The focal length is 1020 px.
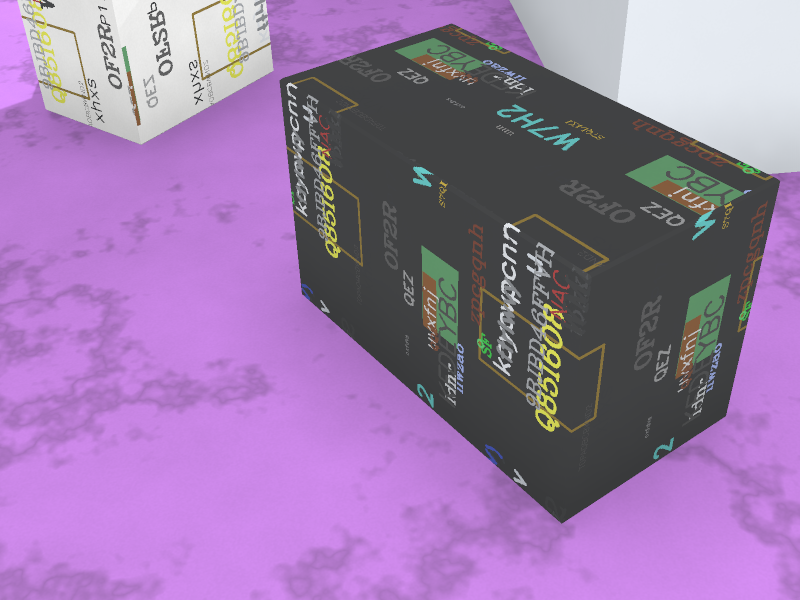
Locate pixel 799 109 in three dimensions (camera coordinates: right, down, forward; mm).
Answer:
(149, -71, 381)

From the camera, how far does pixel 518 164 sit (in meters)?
0.251

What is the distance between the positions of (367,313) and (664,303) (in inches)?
3.88

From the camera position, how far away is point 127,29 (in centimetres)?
40.1

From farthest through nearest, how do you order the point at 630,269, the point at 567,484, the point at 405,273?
the point at 405,273 > the point at 567,484 > the point at 630,269

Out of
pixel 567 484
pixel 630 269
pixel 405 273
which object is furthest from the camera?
pixel 405 273

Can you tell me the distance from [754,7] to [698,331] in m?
0.155

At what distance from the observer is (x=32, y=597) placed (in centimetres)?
24.8

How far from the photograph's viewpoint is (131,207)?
0.389m

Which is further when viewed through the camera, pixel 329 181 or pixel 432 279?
pixel 329 181

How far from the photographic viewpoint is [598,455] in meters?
0.255

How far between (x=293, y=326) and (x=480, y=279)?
3.88 inches

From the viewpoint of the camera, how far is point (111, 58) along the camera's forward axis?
0.408 meters

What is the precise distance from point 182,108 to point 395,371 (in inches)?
7.62

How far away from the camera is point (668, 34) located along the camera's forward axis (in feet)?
1.170

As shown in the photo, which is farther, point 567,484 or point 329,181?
point 329,181

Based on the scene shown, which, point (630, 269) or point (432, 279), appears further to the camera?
point (432, 279)

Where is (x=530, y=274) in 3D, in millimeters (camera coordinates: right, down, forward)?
(29, -6, 230)

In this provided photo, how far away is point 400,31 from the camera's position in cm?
51.7

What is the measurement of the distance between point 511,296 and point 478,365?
0.031 m

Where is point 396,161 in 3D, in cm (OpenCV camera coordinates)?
(-0.1, -3.5, 25.9)

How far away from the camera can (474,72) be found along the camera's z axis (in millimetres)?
293
